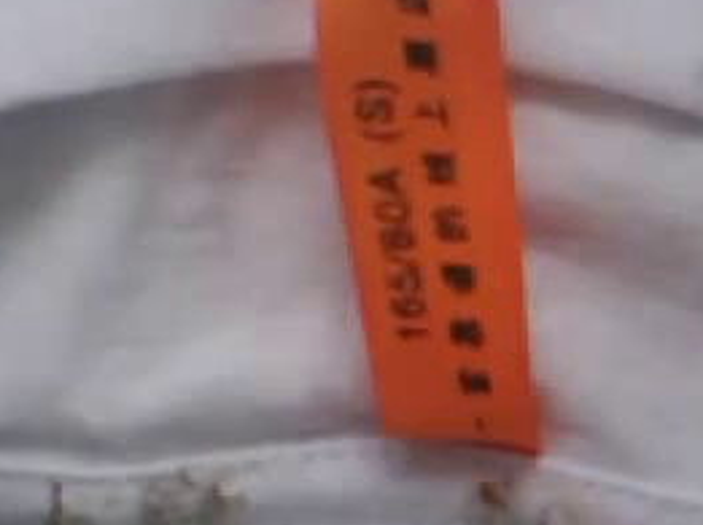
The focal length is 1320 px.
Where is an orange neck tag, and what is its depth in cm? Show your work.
Position in the image: (408, 14)
Opposite edges: (340, 189), (512, 170)
Size in the image = sqrt((512 - 340)^2 + (189 - 170)^2) = 173 px
Real size: about 1.5 cm
Depth = focal length * real size / size in the image = 1320 * 1.5 / 173 = 11.4 cm
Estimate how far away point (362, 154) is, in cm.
11.1
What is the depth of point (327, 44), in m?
0.108
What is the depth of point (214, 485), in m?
0.123
